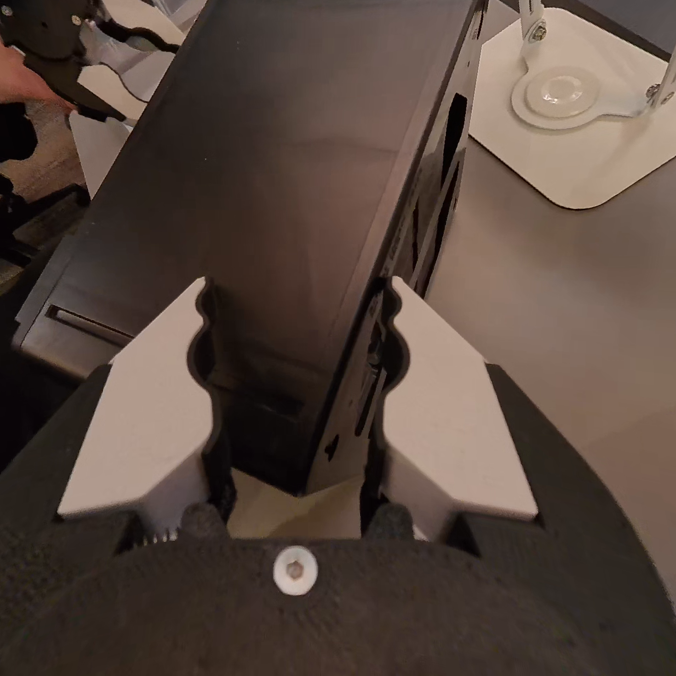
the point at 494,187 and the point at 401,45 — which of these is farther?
the point at 494,187

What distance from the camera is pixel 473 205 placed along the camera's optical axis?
369 millimetres

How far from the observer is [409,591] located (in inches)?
2.02

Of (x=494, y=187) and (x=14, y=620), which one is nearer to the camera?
(x=14, y=620)

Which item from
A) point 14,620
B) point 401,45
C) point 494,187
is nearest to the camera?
point 14,620

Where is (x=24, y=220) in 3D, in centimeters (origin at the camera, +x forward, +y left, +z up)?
(130.9, 124.9, 47.6)

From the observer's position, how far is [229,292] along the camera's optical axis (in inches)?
5.69

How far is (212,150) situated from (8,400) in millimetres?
402

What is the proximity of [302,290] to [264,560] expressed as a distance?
101mm

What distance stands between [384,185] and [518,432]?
10.6cm

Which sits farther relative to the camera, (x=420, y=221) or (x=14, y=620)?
(x=420, y=221)

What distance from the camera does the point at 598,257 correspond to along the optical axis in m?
0.335

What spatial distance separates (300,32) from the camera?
179 millimetres

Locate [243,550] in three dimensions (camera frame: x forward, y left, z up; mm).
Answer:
(52, 14, -29)

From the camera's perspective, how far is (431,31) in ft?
0.542

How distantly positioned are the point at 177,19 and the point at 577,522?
707 millimetres

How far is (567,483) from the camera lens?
0.071 metres

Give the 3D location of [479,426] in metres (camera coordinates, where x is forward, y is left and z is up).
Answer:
(0.080, -0.028, -0.017)

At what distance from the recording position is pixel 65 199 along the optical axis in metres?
1.466

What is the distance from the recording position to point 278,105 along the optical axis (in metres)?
0.167

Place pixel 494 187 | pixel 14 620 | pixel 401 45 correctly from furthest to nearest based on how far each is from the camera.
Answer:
pixel 494 187
pixel 401 45
pixel 14 620

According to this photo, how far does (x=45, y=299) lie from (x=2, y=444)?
0.301 m

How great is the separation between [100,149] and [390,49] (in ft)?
1.772
